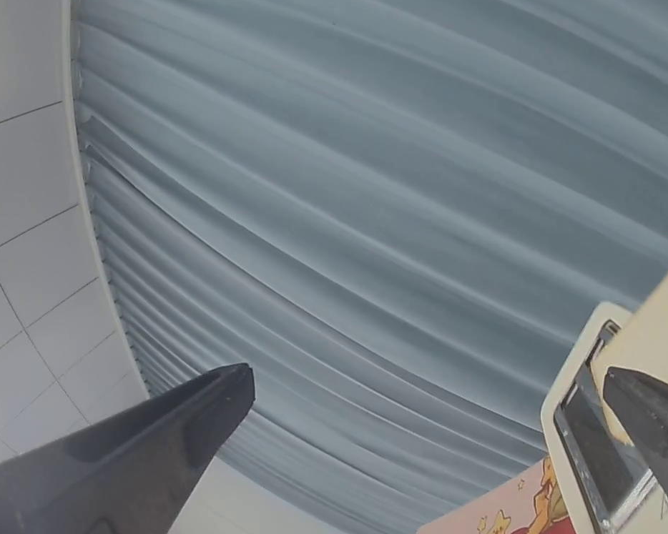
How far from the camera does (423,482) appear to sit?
1.838 m

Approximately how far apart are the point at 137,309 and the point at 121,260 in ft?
1.327

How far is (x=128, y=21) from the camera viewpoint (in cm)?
110.5

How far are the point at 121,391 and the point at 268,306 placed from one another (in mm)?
2527

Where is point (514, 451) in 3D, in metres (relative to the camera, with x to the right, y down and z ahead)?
(0.665, 0.765, 1.316)

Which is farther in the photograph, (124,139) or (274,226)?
(124,139)

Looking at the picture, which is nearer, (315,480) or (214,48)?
(214,48)

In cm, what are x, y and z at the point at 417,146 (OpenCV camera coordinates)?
(18.5, -27.3, 80.3)

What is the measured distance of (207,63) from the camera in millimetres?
1021

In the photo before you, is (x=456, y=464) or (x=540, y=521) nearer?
(x=540, y=521)

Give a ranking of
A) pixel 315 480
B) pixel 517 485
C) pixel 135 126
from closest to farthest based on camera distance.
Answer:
1. pixel 517 485
2. pixel 135 126
3. pixel 315 480

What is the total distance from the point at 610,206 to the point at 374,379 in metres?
1.052

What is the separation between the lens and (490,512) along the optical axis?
23.96 inches

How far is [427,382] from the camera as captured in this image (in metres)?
1.264

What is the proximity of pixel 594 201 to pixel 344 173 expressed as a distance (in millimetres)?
616

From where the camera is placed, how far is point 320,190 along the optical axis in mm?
1028

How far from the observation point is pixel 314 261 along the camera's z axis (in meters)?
1.210

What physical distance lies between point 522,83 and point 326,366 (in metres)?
1.281

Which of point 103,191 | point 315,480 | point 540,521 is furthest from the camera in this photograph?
point 315,480

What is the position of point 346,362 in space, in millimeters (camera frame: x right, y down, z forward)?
(40, 366, 1452)

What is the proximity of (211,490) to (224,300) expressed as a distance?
282.3cm

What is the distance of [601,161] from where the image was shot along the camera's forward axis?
60.8 centimetres

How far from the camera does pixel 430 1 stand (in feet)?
1.978
